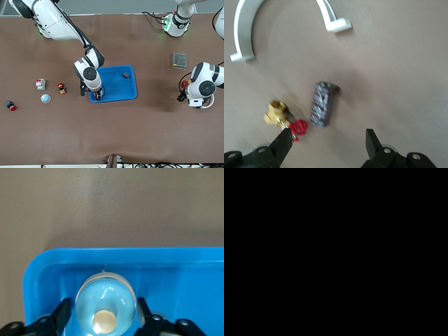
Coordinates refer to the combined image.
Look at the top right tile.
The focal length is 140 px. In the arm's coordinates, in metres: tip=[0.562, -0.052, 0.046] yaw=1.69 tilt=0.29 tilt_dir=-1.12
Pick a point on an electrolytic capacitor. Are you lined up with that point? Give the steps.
Electrolytic capacitor: pixel (323, 104)
Where the gripper would land: (339, 118)
Error right in the image ≈ -0.014 m
Error up in the image ≈ 0.033 m
Image right, in the arm's axes = (cos(yaw), sin(yaw)) = (cos(1.69), sin(1.69)) = (-0.119, 0.993)
Image up, in the arm's axes = (-sin(yaw), cos(yaw)) = (-0.993, -0.119)
Move = error right · image right + error up · image up = -0.014 · (-0.119, 0.993) + 0.033 · (-0.993, -0.119) = (-0.031, -0.018) m
New position = tip + move = (0.562, -0.052) + (-0.031, -0.018) = (0.531, -0.070) m
Length of the move = √((-0.031)² + (-0.018)²) = 0.036 m
Lined up (within 0.02 m)? 0.036 ≥ 0.02, so no
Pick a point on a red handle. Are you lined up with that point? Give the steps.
Red handle: pixel (299, 127)
Where the gripper would land: (339, 118)
Error right in the image ≈ -0.055 m
Error up in the image ≈ -0.008 m
Image right, in the arm's axes = (cos(yaw), sin(yaw)) = (cos(1.69), sin(1.69)) = (-0.119, 0.993)
Image up, in the arm's axes = (-sin(yaw), cos(yaw)) = (-0.993, -0.119)
Move = error right · image right + error up · image up = -0.055 · (-0.119, 0.993) + (-0.008) · (-0.993, -0.119) = (0.014, -0.054) m
New position = tip + move = (0.562, -0.052) + (0.014, -0.054) = (0.576, -0.106) m
Length of the move = √(0.014² + (-0.054)²) = 0.056 m
Lined up (within 0.02 m)? 0.056 ≥ 0.02, so no
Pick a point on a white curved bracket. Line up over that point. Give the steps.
White curved bracket: pixel (245, 31)
Where the gripper would land: (339, 118)
Error right in the image ≈ -0.150 m
Error up in the image ≈ 0.141 m
Image right, in the arm's axes = (cos(yaw), sin(yaw)) = (cos(1.69), sin(1.69)) = (-0.119, 0.993)
Image up, in the arm's axes = (-sin(yaw), cos(yaw)) = (-0.993, -0.119)
Move = error right · image right + error up · image up = -0.150 · (-0.119, 0.993) + 0.141 · (-0.993, -0.119) = (-0.122, -0.166) m
New position = tip + move = (0.562, -0.052) + (-0.122, -0.166) = (0.440, -0.218) m
Length of the move = √((-0.122)² + (-0.166)²) = 0.206 m
Lined up to begin with (within 0.02 m)? 0.206 ≥ 0.02, so no
